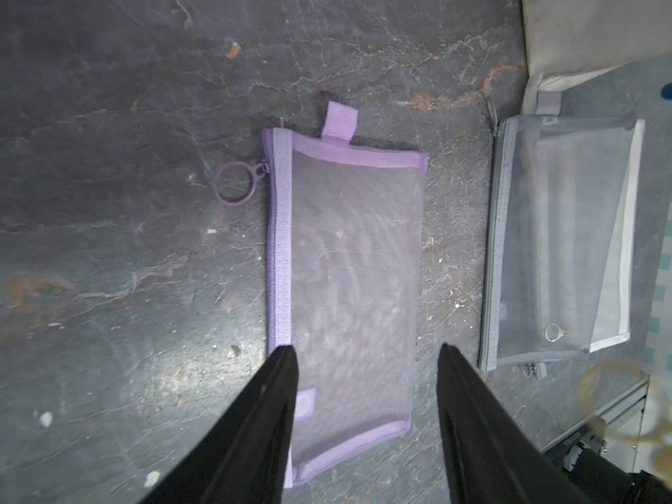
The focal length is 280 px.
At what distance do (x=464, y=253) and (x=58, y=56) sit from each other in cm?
27.4

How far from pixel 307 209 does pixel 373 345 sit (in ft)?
0.36

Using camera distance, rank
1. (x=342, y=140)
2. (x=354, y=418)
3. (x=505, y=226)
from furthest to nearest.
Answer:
(x=505, y=226) > (x=354, y=418) > (x=342, y=140)

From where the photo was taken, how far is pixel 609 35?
0.20 metres

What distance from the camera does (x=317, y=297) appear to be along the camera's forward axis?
0.637 ft

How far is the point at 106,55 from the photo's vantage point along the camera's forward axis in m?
0.14

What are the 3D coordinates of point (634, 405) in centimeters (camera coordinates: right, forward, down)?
(57.9, 49.9, 28.0)

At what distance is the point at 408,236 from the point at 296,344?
0.363ft

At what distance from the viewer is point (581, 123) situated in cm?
22.6

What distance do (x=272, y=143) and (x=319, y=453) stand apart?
20.3cm

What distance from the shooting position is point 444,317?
247 millimetres

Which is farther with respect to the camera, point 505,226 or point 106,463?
point 505,226

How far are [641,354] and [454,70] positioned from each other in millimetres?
642

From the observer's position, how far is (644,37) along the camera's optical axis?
0.596ft

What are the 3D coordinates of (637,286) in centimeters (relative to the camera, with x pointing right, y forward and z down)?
(51.9, 43.7, 5.6)

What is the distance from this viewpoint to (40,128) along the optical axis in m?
0.13

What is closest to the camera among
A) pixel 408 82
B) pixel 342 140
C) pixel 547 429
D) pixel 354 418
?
pixel 342 140

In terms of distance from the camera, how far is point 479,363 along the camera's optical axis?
27.6 cm

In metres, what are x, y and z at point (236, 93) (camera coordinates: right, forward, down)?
(-0.053, 0.157, -0.081)

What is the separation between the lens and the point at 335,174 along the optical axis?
184mm

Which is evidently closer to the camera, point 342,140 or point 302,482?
point 342,140

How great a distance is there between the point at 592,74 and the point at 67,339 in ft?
1.30

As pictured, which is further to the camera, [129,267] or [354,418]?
[354,418]
